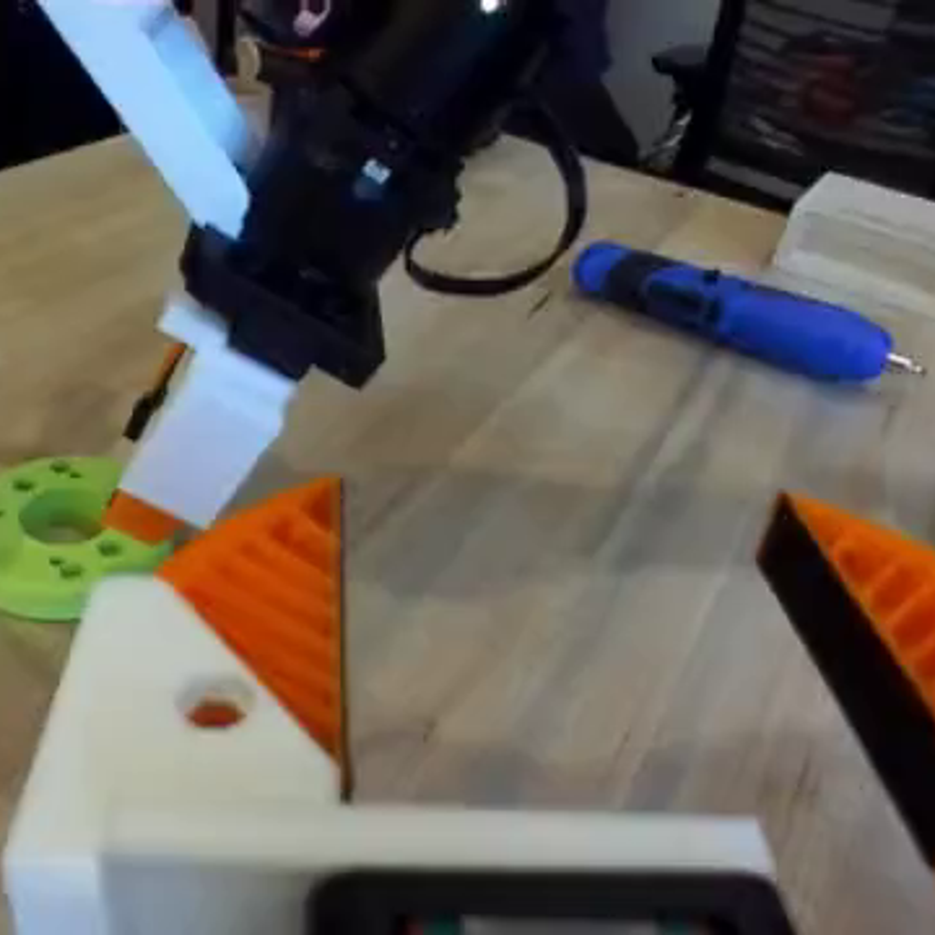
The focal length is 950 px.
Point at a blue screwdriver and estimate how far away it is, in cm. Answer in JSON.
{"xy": [731, 297], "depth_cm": 61.9}
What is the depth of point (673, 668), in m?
0.394
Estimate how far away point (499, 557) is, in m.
0.437
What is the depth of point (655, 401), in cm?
57.0
